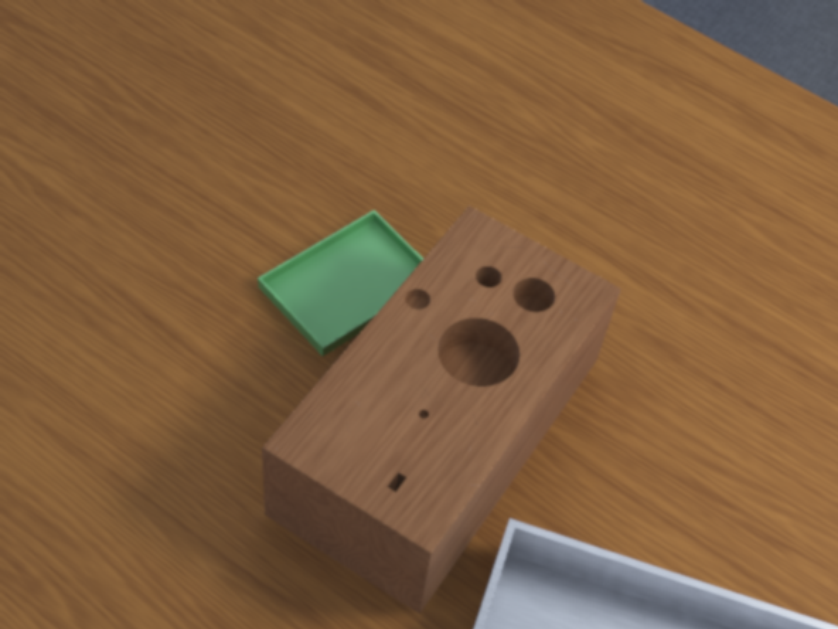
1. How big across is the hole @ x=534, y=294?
0.025m
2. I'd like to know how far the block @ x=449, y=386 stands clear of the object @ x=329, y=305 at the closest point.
0.009m
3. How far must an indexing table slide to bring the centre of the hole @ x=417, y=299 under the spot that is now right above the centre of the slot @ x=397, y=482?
0.119m
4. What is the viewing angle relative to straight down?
36°
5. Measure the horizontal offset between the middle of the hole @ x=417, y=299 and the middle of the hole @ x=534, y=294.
0.068m
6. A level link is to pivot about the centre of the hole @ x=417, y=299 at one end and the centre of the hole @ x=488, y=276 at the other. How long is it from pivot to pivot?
0.045m
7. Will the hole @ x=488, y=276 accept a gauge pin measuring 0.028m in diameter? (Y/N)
N
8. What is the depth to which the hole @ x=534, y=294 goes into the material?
0.018m
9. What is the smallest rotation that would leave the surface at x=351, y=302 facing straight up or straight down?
0°
